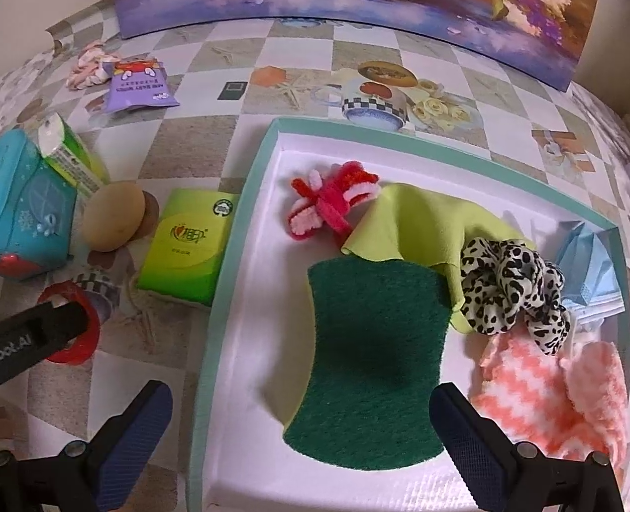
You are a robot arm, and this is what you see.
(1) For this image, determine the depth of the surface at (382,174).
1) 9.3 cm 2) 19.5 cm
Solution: 2) 19.5 cm
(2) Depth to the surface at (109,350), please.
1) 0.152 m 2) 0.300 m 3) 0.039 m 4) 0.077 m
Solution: 1) 0.152 m
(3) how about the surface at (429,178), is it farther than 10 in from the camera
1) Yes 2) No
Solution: 2) No
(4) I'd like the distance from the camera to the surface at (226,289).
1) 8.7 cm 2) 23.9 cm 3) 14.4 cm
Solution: 3) 14.4 cm
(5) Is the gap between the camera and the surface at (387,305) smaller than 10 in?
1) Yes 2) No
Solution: 1) Yes
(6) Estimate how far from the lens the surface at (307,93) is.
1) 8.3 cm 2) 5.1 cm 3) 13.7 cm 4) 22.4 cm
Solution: 4) 22.4 cm
